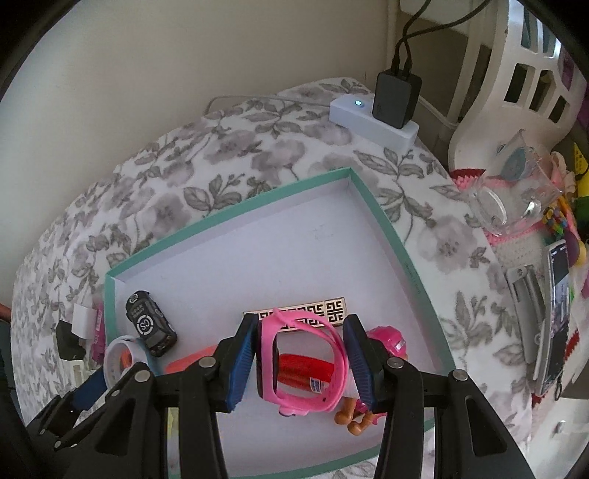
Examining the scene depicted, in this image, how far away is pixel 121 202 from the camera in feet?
0.90

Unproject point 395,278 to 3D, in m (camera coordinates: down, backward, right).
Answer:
(0.016, -0.186, 0.085)

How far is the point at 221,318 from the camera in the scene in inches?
7.48

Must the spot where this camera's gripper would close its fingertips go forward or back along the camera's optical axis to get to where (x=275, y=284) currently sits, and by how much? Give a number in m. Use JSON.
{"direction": "forward", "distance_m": 0.067}

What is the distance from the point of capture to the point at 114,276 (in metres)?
0.20

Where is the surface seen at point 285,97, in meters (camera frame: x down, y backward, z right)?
(-0.272, -0.310, -0.021)

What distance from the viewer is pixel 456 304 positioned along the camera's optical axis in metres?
0.17

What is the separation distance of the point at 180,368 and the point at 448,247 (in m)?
0.27

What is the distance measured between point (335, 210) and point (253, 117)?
0.22 m

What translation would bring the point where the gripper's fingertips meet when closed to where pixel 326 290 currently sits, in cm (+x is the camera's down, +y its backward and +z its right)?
(-1.0, -6.0, 2.3)

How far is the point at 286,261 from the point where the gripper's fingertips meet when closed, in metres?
0.08

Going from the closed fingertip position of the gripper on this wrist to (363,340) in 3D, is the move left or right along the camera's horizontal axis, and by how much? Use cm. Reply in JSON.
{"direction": "right", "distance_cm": 2.6}

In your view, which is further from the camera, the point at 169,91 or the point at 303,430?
the point at 169,91

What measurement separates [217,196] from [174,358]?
181 mm

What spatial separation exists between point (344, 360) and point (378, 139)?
257 millimetres

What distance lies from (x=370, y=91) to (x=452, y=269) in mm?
330

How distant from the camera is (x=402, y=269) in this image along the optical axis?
0.18 m

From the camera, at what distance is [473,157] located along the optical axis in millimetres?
218

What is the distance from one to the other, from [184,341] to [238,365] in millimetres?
143

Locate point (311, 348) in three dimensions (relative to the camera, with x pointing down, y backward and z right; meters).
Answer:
(0.072, -0.173, 0.010)

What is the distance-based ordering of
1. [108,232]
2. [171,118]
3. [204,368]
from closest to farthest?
[204,368], [108,232], [171,118]

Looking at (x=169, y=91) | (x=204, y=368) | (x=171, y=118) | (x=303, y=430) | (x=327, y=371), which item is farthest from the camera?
(x=171, y=118)

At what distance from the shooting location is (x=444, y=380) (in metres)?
0.07

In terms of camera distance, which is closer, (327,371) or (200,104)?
(327,371)

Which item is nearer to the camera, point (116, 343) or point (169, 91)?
point (116, 343)

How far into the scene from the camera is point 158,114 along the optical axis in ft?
0.99

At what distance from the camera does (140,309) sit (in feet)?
0.56
